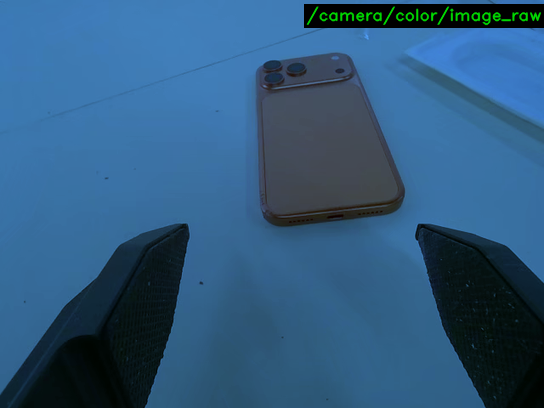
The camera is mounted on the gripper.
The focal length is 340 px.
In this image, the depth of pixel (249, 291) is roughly 147 mm.
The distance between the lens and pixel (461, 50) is 255 mm.
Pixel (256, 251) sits 164 mm from the camera.
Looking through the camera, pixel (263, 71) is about 261 mm away.
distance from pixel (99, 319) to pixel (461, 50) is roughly 301 mm
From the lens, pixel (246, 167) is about 204 mm away.
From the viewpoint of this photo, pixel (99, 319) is 57 mm away.
